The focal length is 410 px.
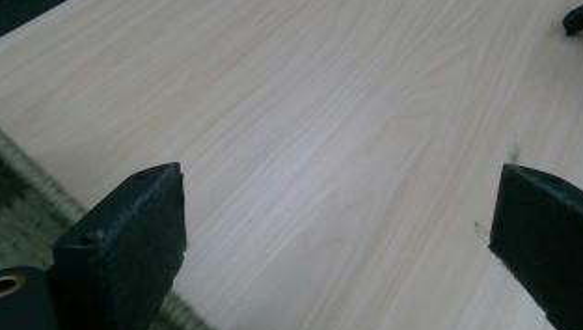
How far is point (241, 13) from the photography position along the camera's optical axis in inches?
15.86

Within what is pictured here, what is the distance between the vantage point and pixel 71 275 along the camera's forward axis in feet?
0.210

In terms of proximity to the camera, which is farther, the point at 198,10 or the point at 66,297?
the point at 198,10

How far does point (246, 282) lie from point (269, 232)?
0.036 meters

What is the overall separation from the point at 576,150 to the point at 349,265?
8.23 inches

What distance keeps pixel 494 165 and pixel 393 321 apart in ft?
0.477

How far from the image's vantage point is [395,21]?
0.397 metres

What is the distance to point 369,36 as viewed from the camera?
0.384 m

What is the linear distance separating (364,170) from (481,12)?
240 mm

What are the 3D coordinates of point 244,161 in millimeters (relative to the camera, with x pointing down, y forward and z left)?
(-3, 303, 34)

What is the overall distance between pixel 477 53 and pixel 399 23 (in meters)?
0.080

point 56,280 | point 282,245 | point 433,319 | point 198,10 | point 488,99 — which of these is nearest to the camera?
point 56,280

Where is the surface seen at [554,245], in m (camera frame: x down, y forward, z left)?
(0.016, 0.076, -0.051)

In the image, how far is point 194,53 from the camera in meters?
0.370

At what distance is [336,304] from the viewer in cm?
24.6

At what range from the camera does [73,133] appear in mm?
319

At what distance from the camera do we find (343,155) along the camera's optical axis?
1.005ft

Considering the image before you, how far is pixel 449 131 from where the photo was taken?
0.319m

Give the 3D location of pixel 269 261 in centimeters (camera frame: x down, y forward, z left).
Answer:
(6.2, 26.0, 1.4)

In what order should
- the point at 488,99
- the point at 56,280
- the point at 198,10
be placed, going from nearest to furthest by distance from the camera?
the point at 56,280, the point at 488,99, the point at 198,10

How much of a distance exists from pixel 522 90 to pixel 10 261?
1.335ft

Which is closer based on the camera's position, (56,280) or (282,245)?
(56,280)

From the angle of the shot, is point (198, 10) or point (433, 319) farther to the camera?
point (198, 10)
